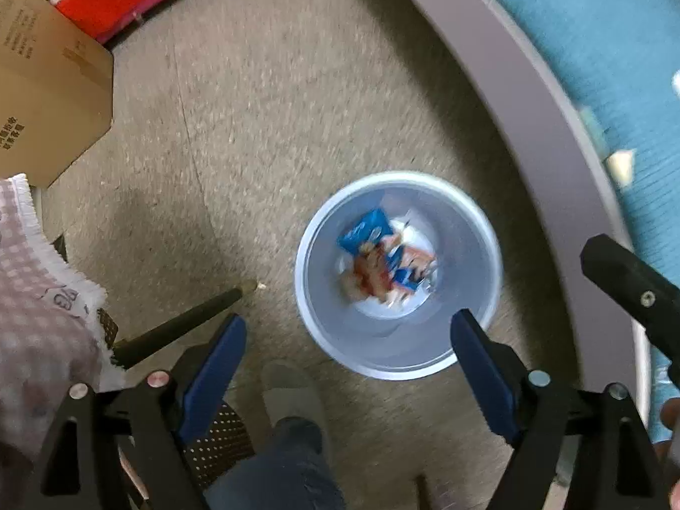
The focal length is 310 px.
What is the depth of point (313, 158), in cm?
64.2
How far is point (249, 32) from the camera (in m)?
0.682
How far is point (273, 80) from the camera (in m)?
0.664
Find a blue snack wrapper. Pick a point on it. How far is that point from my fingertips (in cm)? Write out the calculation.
Where the fingertips would meet: at (346, 314), depth ~ 13.1 cm
Blue snack wrapper: at (373, 226), depth ~ 50.4 cm
Forward = object depth - fingertip depth = 50.4 - 13.1 = 37.3 cm
Right of the fingertips ~ 4.4 cm
Down from the fingertips ~ -4.8 cm
Straight-line distance = sqrt(forward**2 + right**2 + down**2) = sqrt(37.3**2 + 4.4**2 + (-4.8)**2) = 37.9 cm
